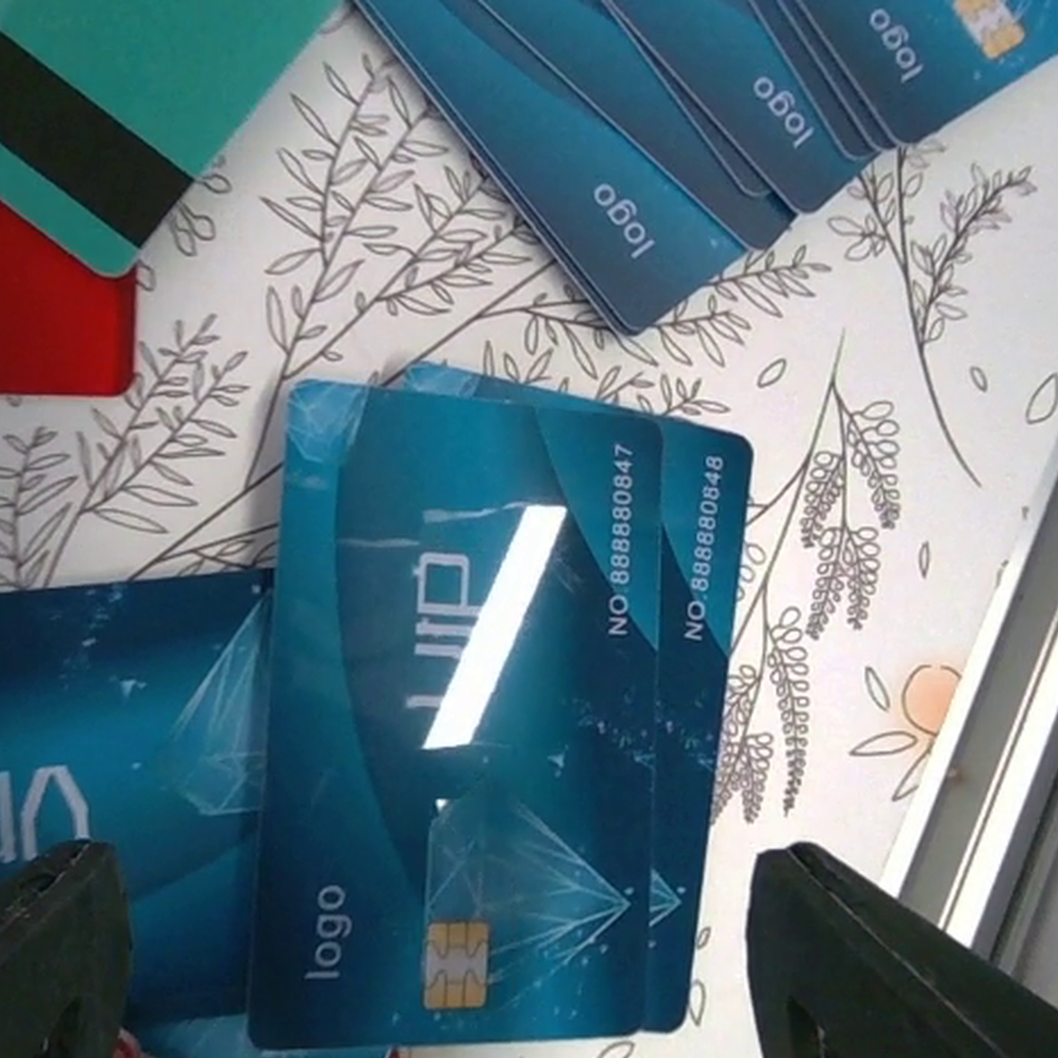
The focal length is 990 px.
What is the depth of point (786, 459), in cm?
14.7
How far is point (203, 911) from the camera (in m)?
0.127
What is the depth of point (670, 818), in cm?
13.7
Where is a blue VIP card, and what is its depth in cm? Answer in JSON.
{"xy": [450, 909], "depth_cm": 12.8}
